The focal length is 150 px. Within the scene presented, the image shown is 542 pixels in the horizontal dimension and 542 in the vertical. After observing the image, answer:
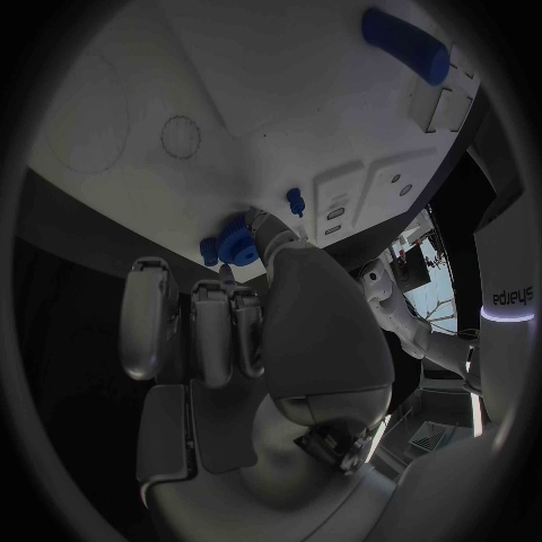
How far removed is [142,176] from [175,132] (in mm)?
35

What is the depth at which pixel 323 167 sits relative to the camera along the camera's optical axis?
116 mm

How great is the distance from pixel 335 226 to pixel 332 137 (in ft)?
0.40

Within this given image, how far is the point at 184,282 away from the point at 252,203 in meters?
0.17

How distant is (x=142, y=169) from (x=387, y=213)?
0.33 metres

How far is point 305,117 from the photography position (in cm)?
7.6

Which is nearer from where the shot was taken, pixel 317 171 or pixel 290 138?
pixel 290 138

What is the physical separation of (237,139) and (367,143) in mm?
110

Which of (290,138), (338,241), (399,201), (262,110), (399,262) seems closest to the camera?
(262,110)

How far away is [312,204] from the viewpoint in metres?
0.15

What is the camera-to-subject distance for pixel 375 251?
447 mm

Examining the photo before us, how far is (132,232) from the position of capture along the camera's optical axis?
10.5 cm

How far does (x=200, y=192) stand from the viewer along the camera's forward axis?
10.4 centimetres

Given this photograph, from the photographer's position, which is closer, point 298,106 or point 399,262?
point 298,106

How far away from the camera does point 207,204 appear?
0.384 ft

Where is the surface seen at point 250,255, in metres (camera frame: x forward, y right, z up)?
(0.164, -0.018, 0.012)

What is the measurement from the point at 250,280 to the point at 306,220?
0.577 ft

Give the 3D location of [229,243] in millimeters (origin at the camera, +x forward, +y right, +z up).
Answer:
(143, -36, 21)

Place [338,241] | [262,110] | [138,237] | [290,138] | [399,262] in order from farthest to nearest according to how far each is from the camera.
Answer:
[399,262], [338,241], [138,237], [290,138], [262,110]

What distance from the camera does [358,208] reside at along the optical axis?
0.577 feet

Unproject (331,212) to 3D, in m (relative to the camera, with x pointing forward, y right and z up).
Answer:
(0.166, 0.076, 0.055)

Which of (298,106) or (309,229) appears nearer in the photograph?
(298,106)

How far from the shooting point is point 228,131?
0.07 metres
